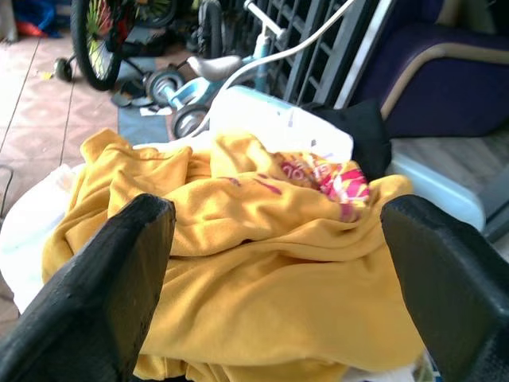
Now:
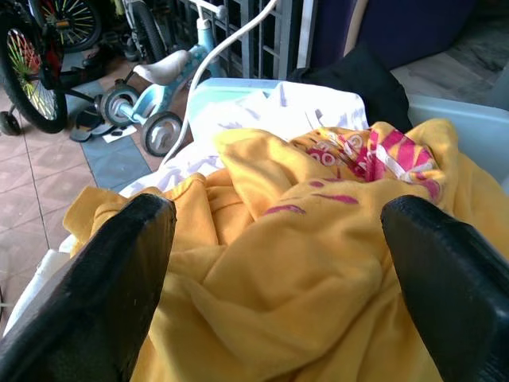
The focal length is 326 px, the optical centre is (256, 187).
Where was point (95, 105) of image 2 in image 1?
[143, 79]
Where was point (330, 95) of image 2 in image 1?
[329, 129]
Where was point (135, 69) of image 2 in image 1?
[189, 60]
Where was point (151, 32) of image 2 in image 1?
[215, 32]
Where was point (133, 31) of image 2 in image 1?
[200, 26]
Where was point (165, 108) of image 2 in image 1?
[203, 102]
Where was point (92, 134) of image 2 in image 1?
[131, 103]
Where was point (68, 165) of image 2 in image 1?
[101, 122]
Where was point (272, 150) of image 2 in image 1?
[250, 148]
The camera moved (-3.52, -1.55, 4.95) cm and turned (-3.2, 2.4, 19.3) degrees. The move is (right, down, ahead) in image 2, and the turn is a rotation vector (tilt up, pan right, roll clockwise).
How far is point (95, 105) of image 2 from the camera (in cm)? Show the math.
In image 1: (143, 79)
Lens distortion: small
With the camera's turn undone = (143, 79) rotated by (3.2, -2.4, -19.3) degrees = (92, 104)
Shift in x = 92 − 95 = -3 px, too small to triangulate
Depth by eye ≈ 129.5 cm
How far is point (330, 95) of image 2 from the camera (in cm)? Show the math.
In image 1: (329, 129)
Lens distortion: small
With the camera's turn undone = (329, 129) rotated by (3.2, -2.4, -19.3) degrees = (290, 92)
Shift in x = 290 − 330 = -40 px
Pixels from centre = 290 − 256 = 34 px
Depth = (focal length × move right − pixels from centre × move ahead) / shift = (326 × (-3.52) − 34 × 4.95) / (-40) = (-1147.52 − 168.3) / (-40) = -1315.82 / (-40) = 32.9 cm
